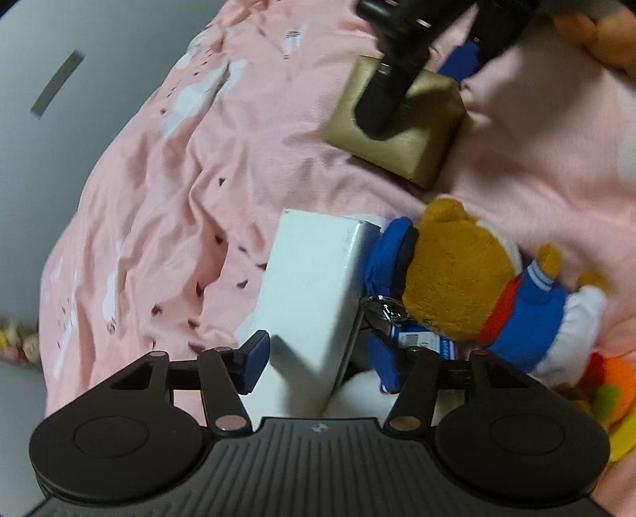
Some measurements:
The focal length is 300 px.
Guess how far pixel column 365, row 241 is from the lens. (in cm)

13.1 centimetres

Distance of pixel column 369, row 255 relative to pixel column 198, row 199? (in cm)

24.9 centimetres

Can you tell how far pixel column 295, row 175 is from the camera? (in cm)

16.8 centimetres

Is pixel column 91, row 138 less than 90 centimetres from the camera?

No

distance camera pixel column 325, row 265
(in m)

0.139 metres

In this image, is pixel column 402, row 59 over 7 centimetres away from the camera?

Yes

